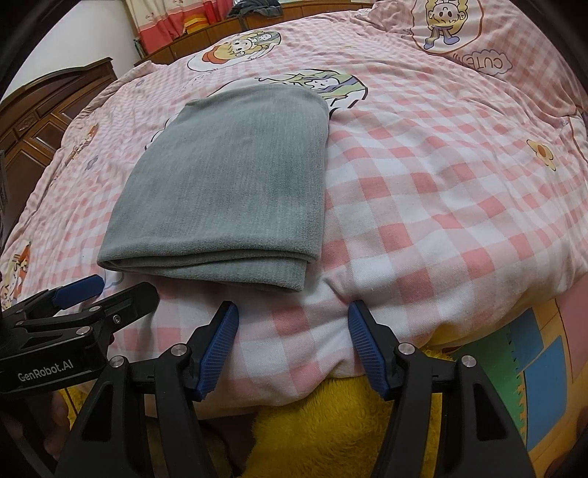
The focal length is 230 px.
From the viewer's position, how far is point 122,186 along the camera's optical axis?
0.725 feet

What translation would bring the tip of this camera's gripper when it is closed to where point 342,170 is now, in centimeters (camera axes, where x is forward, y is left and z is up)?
(1.2, -3.0, 8.7)

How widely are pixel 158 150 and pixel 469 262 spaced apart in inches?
9.48

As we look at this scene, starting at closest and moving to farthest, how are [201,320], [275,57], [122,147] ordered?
[201,320]
[122,147]
[275,57]

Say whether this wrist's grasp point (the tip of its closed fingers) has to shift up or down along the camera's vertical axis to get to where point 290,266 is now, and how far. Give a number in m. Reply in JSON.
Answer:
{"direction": "up", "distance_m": 0.028}

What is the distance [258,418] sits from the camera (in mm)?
97

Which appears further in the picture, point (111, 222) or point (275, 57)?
point (275, 57)

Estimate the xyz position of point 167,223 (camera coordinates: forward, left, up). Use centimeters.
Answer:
(11.6, 7.4, 1.4)

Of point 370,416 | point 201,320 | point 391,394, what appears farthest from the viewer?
point 201,320

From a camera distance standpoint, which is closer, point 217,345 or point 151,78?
point 217,345

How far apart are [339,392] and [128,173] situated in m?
0.324

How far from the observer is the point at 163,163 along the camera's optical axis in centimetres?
14.9

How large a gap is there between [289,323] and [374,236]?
6.3cm

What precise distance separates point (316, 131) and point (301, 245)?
0.283 feet

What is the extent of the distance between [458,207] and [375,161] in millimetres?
64

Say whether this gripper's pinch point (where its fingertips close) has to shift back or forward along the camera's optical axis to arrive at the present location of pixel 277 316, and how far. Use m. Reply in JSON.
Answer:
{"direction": "back", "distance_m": 0.023}

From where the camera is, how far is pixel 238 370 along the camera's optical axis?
0.097 metres

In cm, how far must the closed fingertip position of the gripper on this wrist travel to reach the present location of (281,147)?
9.8

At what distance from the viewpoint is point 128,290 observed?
0.336ft

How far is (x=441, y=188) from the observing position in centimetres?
12.4

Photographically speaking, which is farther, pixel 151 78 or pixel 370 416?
pixel 151 78

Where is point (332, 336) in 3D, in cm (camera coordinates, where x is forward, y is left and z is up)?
(10.3, -1.8, -4.3)

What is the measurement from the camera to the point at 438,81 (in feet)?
0.774

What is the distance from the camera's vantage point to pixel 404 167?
13.7 cm

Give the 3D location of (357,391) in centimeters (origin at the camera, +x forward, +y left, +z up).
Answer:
(9.1, -3.0, -7.0)

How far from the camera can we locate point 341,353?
98 millimetres
